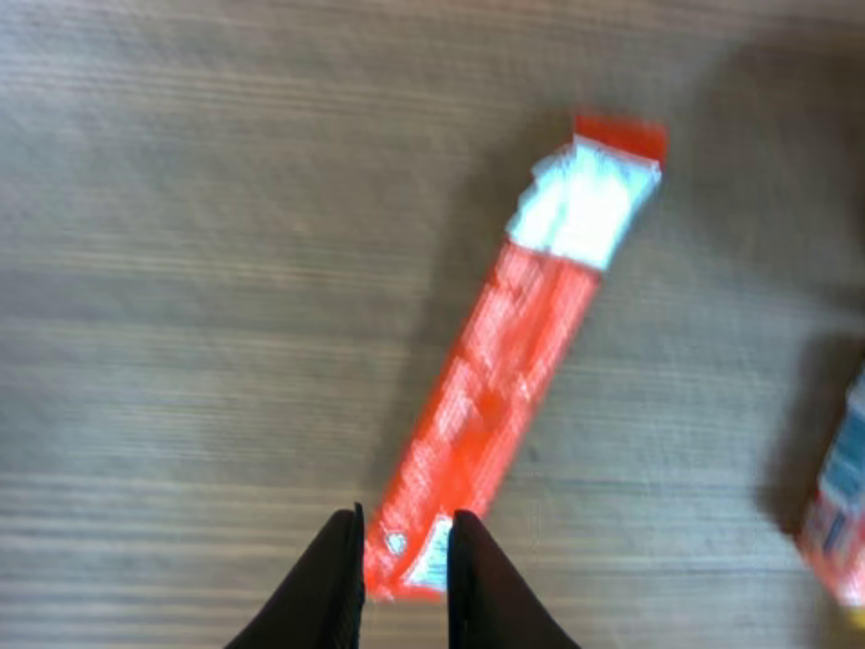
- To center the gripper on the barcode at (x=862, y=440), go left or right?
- right
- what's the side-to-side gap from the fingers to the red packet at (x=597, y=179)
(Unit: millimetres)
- 43 mm right
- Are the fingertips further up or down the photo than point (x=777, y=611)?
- up
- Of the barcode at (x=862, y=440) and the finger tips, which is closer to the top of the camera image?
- the barcode at (x=862, y=440)
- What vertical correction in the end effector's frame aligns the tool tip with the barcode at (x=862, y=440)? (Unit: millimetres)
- 27 mm down
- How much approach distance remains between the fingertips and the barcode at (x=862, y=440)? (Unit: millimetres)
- 64 mm
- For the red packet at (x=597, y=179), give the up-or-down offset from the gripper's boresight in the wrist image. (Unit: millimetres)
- 46 mm up
